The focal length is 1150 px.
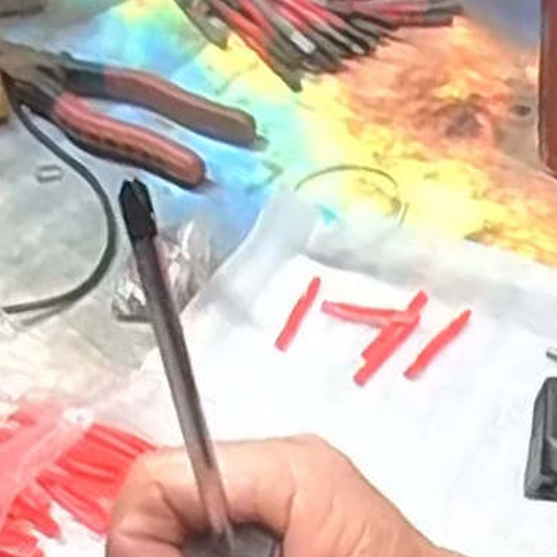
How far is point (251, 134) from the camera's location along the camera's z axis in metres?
0.629

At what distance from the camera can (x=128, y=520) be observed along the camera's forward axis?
0.255m

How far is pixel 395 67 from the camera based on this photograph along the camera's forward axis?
66.5 centimetres

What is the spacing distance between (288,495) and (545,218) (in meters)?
0.330

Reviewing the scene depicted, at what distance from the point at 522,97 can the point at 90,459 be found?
0.311 m

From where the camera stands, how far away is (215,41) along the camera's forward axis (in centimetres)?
70.5

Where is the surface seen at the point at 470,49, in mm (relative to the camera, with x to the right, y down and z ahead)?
(110, -129, 666)

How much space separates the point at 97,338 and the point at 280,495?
0.295 meters

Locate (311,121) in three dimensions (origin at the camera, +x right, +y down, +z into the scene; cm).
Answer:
(1.9, -8.4, 63.6)

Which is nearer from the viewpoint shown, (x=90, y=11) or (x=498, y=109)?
(x=498, y=109)

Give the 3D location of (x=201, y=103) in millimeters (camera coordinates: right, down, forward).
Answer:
(-40, -93, 642)

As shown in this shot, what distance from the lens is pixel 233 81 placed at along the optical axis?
26.41 inches

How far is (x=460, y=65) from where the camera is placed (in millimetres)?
656

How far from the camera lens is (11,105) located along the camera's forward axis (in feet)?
2.208

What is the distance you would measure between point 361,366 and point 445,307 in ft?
0.161

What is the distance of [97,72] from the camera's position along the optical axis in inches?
26.45

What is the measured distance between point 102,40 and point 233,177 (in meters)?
0.169

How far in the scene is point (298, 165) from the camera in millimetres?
610
